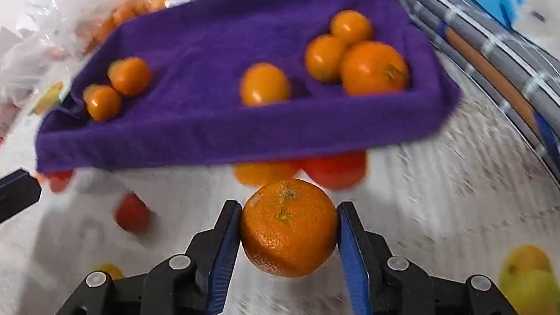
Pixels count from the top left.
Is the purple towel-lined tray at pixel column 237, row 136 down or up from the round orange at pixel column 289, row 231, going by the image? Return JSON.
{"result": "up"}
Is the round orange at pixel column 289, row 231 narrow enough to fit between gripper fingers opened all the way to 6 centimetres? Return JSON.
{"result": true}
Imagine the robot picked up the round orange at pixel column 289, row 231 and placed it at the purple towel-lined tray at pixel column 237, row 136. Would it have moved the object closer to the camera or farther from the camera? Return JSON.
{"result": "farther"}
